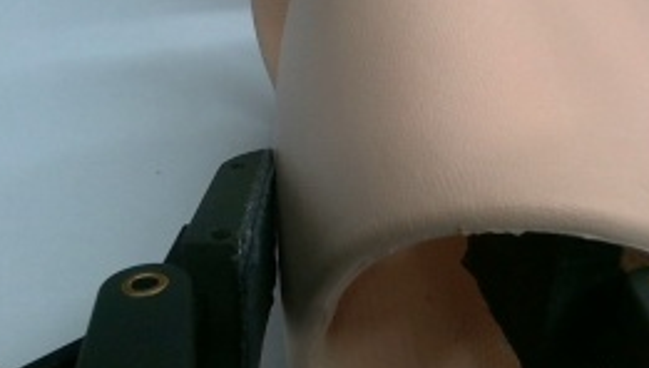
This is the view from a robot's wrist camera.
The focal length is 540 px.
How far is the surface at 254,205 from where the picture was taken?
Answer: The depth is 8.2 cm.
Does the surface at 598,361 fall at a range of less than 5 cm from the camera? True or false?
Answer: False
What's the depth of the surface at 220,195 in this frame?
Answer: Somewhere near 8.4 cm.
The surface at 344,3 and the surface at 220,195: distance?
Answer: About 3.7 cm, straight-line.
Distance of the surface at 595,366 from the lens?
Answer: 7.4 cm from the camera.
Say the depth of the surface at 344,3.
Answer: Maybe 8.8 cm.
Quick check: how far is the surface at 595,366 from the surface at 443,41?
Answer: My estimate is 4.9 cm.
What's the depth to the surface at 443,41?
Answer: Maybe 7.6 cm.
